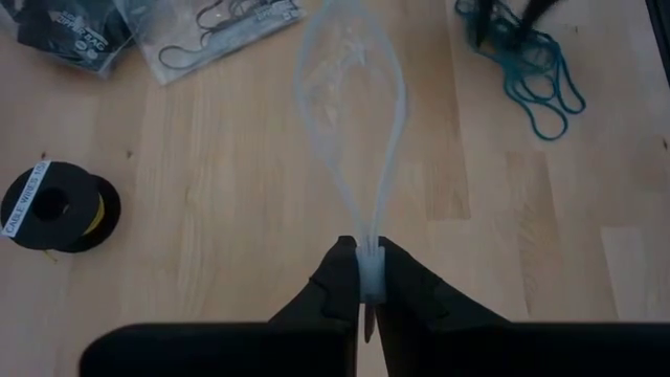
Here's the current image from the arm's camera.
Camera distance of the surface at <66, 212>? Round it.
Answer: Approx. 25 cm
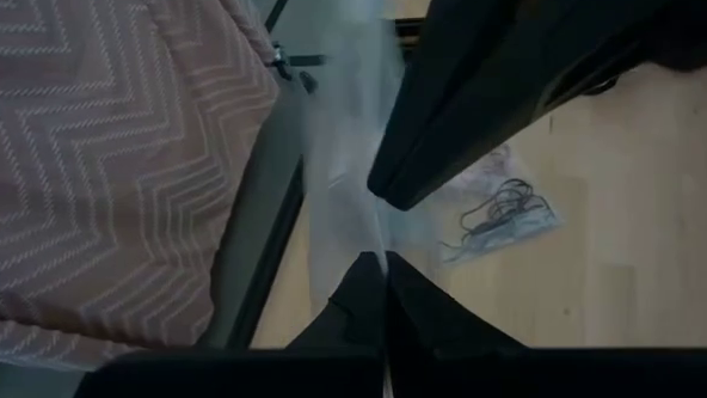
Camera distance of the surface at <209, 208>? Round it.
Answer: Approx. 125 cm
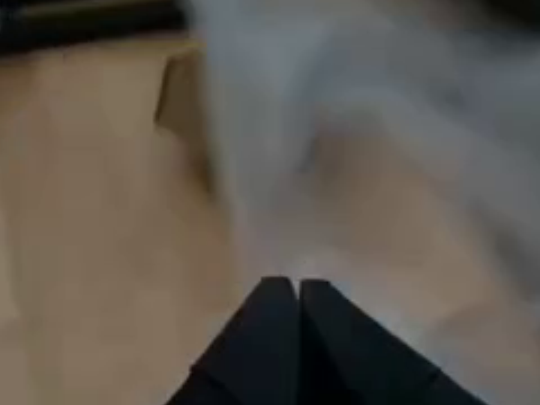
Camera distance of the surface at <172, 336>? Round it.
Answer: Approx. 42 cm
